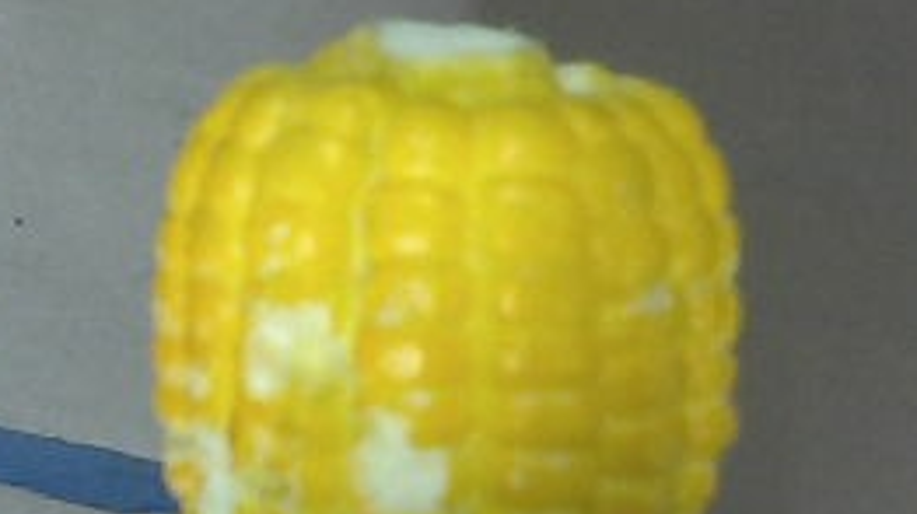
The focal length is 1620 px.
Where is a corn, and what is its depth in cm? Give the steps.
Position in the image: (449, 312)
Endpoints: (166, 466), (715, 466)
Span in the image = 715 - 166 = 549 px
Actual span ≈ 4.6 cm
Depth = focal length · actual span / span in the image = 1620 · 4.6 / 549 = 13.6 cm
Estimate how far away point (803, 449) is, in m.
0.253
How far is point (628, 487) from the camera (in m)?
0.131
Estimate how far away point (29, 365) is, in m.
0.262
